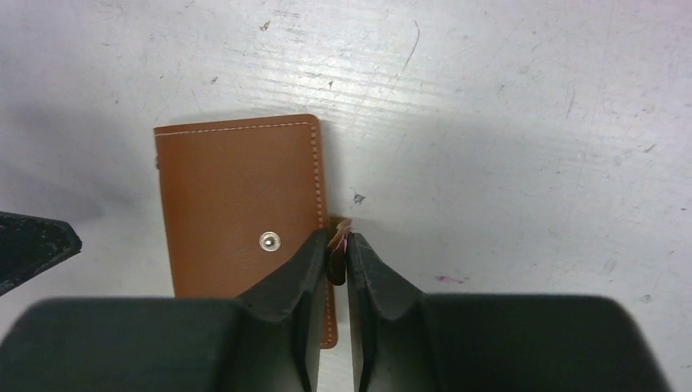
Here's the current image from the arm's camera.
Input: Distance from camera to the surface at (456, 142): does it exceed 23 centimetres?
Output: no
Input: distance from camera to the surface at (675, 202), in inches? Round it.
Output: 6 inches
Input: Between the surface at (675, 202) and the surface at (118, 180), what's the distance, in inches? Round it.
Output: 10 inches
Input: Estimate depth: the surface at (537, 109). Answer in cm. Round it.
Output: 15 centimetres
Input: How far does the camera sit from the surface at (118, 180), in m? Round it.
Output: 0.18 metres
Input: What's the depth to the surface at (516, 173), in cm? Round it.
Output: 15 centimetres
